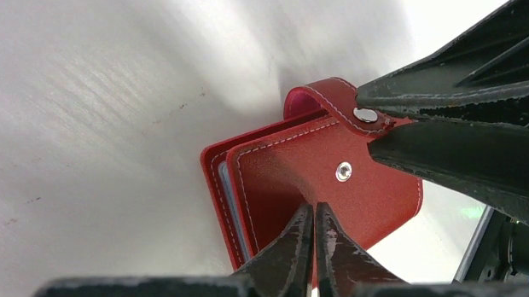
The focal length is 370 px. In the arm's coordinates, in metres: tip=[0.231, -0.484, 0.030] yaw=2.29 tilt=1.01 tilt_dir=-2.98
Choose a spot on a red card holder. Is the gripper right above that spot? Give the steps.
Red card holder: at (288, 160)
Spot straight below the gripper: (282, 202)
Error right in the picture ≈ -0.011 m
Error up in the picture ≈ 0.021 m
Picture right, in the arm's axes = (cos(yaw), sin(yaw)) = (cos(2.29), sin(2.29)) = (-0.659, 0.752)
Picture up, in the arm's axes = (-sin(yaw), cos(yaw)) = (-0.752, -0.659)
Move = error right × picture right + error up × picture up = -0.011 × (-0.659, 0.752) + 0.021 × (-0.752, -0.659) = (-0.009, -0.022) m
Target = tip + move = (0.231, -0.484) + (-0.009, -0.022) = (0.222, -0.506) m
Distance to move = √((-0.009)² + (-0.022)²) = 0.024 m
Lined up (within 0.02 m)? 0.024 ≥ 0.02, so no
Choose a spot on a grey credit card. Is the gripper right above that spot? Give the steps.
Grey credit card: at (223, 171)
Spot straight below the gripper: (282, 202)
Error right in the picture ≈ -0.035 m
Error up in the picture ≈ 0.018 m
Picture right, in the arm's axes = (cos(yaw), sin(yaw)) = (cos(2.29), sin(2.29)) = (-0.659, 0.752)
Picture up, in the arm's axes = (-sin(yaw), cos(yaw)) = (-0.752, -0.659)
Move = error right × picture right + error up × picture up = -0.035 × (-0.659, 0.752) + 0.018 × (-0.752, -0.659) = (0.010, -0.038) m
Target = tip + move = (0.231, -0.484) + (0.010, -0.038) = (0.241, -0.522) m
Distance to move = √(0.010² + (-0.038)²) = 0.039 m
Lined up (within 0.02 m)? 0.039 ≥ 0.02, so no
